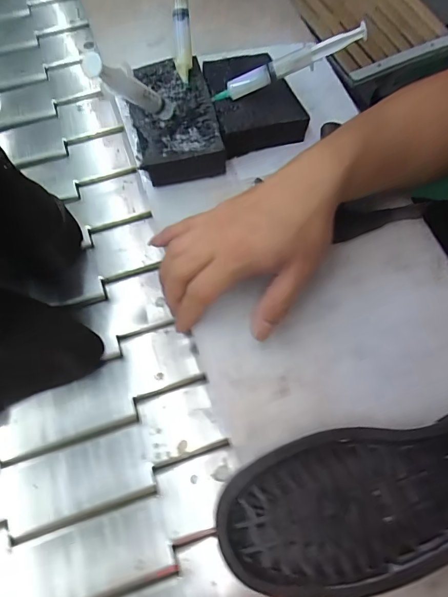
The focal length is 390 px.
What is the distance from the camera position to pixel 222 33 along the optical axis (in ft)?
1.590

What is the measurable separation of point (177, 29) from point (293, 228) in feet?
0.815

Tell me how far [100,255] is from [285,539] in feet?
1.031

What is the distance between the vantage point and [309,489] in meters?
0.293

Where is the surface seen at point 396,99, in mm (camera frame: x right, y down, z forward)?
(160, -185, 360)

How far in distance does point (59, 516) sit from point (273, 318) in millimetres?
250

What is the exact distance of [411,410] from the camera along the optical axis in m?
0.318

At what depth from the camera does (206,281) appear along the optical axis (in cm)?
30.2

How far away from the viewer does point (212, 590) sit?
31.9 centimetres

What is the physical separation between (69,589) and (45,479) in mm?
87

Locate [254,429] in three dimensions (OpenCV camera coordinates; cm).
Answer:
(2.4, 10.4, 31.1)

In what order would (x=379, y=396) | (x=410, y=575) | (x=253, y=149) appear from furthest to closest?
(x=253, y=149)
(x=379, y=396)
(x=410, y=575)

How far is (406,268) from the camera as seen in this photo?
0.364 meters

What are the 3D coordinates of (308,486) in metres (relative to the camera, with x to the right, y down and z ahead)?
(0.064, 0.142, 0.294)

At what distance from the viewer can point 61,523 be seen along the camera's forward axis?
0.332 meters

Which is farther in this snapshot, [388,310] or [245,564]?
[388,310]

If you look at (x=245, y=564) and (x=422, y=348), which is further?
(x=422, y=348)

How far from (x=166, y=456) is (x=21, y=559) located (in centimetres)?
14.1

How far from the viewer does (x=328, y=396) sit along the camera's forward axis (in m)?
0.319

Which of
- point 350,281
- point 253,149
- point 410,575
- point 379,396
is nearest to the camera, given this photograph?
point 410,575

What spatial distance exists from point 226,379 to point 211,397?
0.170 ft

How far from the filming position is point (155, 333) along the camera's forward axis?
0.389 m

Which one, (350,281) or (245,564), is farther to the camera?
(350,281)
